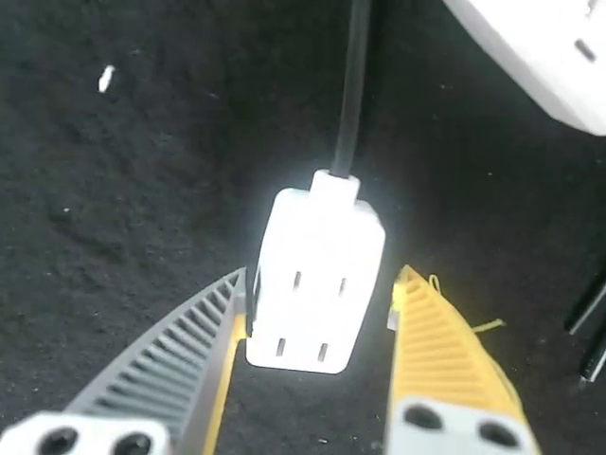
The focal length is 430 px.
Can I get the width of the white socket?
A) 3 centimeters B) 7 centimeters C) 2 centimeters D) 5 centimeters
A) 3 centimeters
